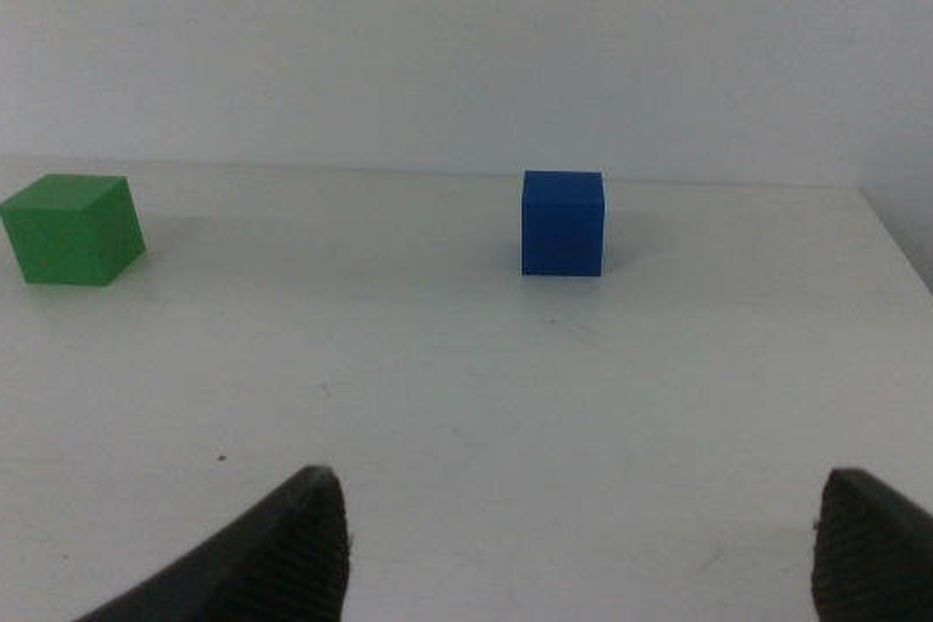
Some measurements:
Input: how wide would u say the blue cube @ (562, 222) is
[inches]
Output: About 1.9 inches, judging by the image.
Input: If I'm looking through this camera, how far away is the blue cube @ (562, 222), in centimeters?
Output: It's roughly 47.3 centimeters from the lens.
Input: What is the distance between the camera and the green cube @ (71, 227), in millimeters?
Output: It's about 456 millimeters away.
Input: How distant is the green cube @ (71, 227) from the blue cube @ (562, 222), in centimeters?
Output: ~28.6 centimeters
